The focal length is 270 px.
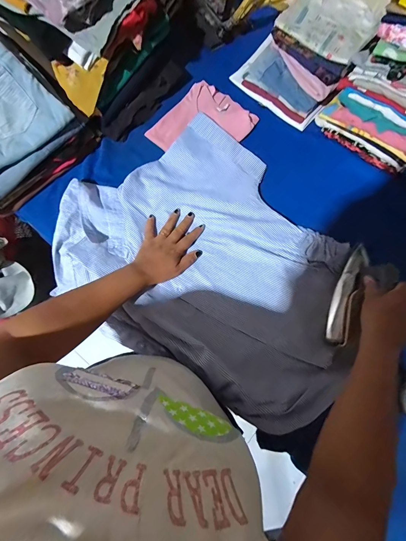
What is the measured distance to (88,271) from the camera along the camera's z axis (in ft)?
1.622

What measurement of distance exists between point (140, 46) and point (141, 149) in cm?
17.9

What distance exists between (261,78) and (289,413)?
673mm

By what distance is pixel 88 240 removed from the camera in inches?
19.91

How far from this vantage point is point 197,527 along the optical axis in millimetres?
163

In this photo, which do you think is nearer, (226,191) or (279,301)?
(279,301)

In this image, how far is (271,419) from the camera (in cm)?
44.1

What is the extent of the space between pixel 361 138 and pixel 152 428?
639 mm

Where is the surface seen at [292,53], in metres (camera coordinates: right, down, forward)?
(0.179, -0.436, 0.536)

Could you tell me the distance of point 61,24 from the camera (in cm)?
41.6

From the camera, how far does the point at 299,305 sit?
1.632 ft

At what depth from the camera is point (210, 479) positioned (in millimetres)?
189

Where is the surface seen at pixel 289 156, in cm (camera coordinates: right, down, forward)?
(19.9, -26.0, 61.0)

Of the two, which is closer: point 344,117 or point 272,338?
point 272,338

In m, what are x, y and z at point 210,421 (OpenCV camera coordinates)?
(0.006, 0.132, 0.232)

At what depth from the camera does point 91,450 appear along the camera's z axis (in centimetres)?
18.5

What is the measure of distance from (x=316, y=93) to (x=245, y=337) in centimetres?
52.3

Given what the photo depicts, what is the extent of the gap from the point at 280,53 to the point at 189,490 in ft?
2.410

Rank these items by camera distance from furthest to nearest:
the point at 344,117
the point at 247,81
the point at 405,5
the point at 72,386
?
the point at 247,81
the point at 344,117
the point at 405,5
the point at 72,386

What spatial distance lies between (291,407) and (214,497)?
0.300m

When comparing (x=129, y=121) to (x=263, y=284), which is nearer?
(x=263, y=284)

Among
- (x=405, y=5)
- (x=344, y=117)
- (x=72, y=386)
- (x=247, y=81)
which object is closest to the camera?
(x=72, y=386)

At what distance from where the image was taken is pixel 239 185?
554mm
